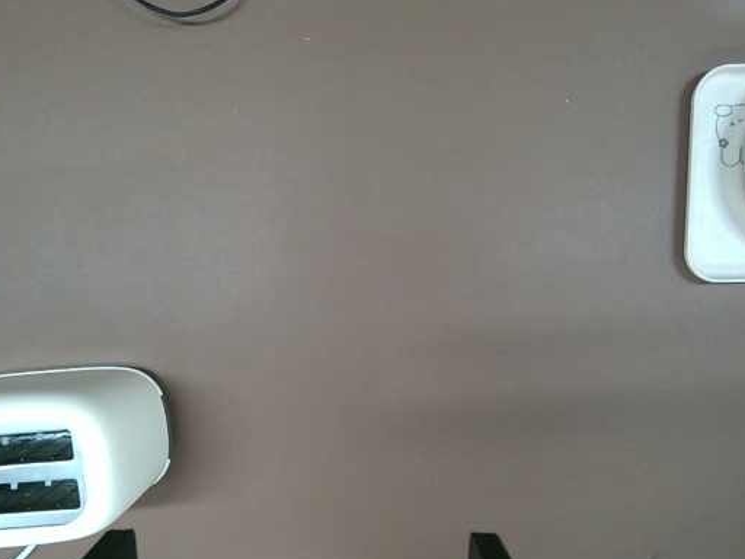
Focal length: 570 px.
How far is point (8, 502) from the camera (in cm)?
49.4
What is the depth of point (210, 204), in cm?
59.4
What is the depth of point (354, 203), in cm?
59.4
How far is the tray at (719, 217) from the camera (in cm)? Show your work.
Actual span ≈ 22.2 cm
Edge pixels: (742, 64), (742, 281)
Span in pixels = 281 - 64 = 217 px
Distance = focal length · actual span / span in pixels = 570 · 22.2 / 217 = 58.3 cm
